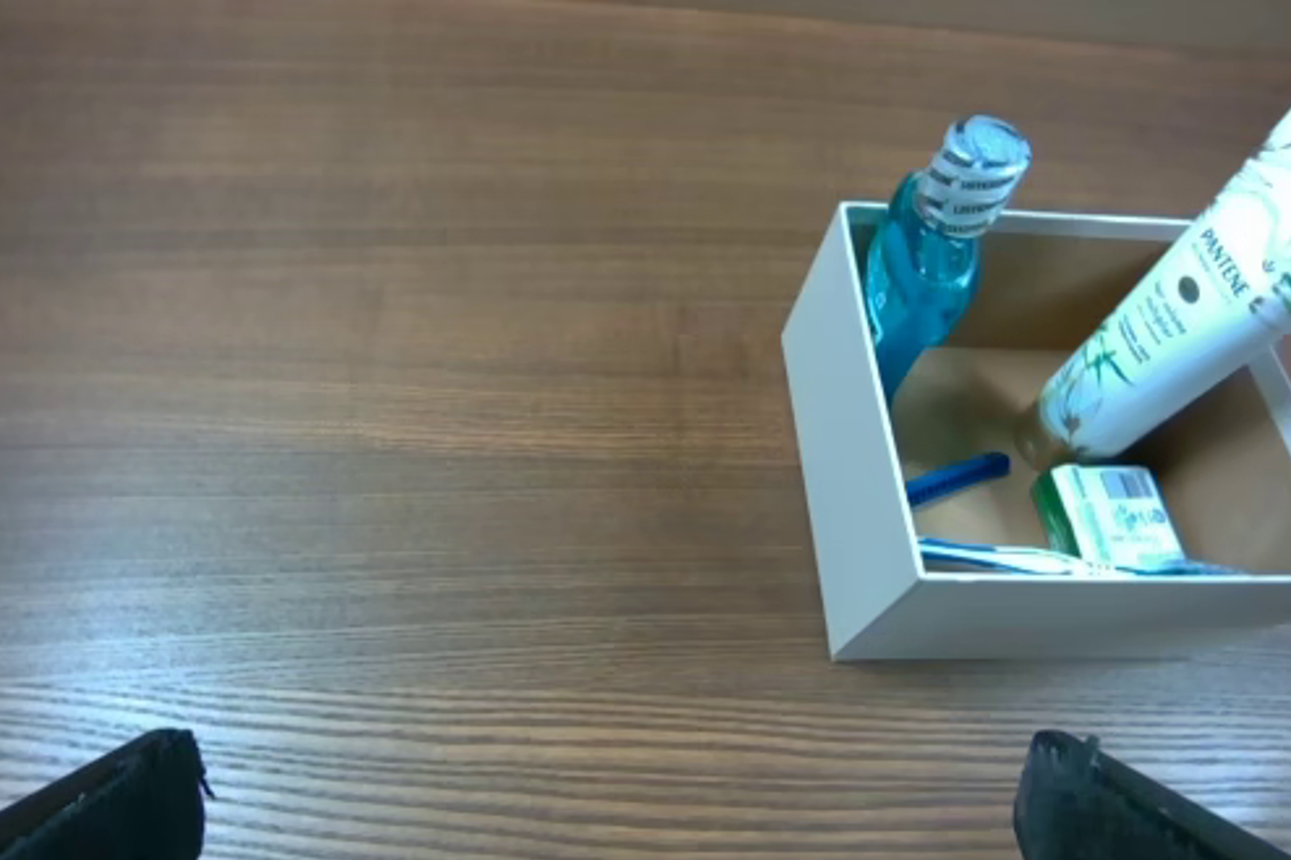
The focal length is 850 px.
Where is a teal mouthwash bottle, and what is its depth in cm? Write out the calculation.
Position in the image: (947, 205)
Endpoints: (875, 233), (974, 274)
Size in the image = sqrt((974 - 875)^2 + (274 - 233)^2) = 107 px
Physical size ≈ 4.3 cm
Depth = focal length * physical size / size in the image = 850 * 4.3 / 107 = 34.2 cm
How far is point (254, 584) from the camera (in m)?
0.378
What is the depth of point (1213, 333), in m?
0.336
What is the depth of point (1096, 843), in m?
0.080
